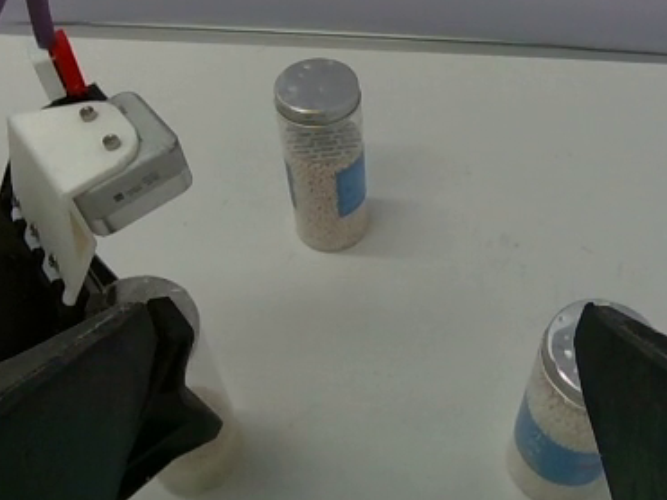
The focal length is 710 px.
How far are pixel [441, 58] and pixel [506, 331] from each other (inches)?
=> roughly 12.4 in
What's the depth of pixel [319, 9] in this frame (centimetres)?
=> roughly 73.7 cm
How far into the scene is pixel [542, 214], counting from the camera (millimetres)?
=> roughly 574 mm
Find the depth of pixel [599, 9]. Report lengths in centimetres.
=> roughly 68.5 cm
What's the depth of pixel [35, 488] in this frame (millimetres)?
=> roughly 102 mm
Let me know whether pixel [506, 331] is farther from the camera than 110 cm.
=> no
